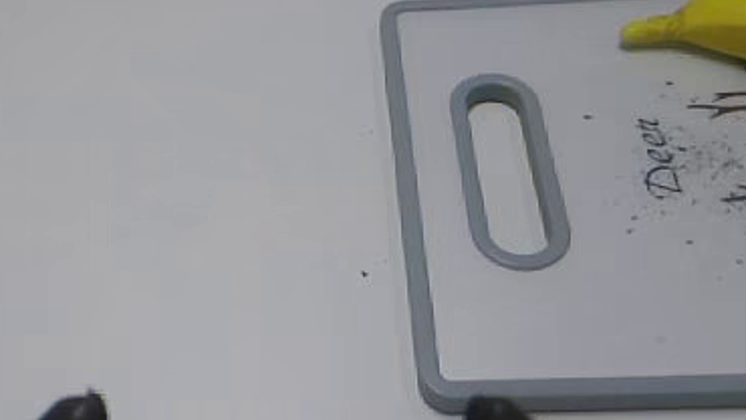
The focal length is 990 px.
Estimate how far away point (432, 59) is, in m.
0.486
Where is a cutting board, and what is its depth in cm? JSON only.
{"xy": [611, 208], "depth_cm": 42.0}
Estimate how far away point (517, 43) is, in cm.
48.8
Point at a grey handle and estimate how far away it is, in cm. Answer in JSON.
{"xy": [490, 87], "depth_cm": 47.0}
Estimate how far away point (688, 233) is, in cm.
40.8
